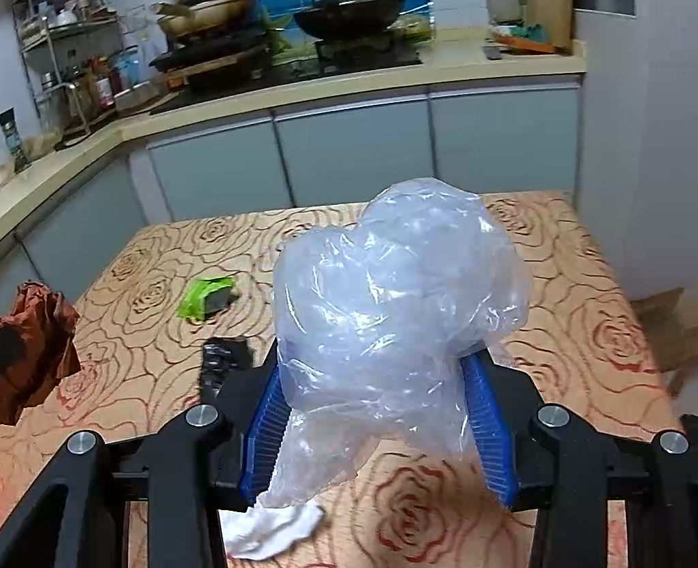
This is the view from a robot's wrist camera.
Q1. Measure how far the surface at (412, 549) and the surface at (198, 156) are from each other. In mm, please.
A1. It's about 994 mm.

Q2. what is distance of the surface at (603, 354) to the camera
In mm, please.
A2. 291 mm, roughly.

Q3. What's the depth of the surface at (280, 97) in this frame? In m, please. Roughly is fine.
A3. Somewhere near 0.89 m.

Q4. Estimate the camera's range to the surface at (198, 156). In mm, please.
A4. Its depth is about 980 mm.

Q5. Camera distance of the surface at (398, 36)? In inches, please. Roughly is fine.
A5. It's about 47 in away.

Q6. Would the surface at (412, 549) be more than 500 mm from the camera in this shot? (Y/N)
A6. N

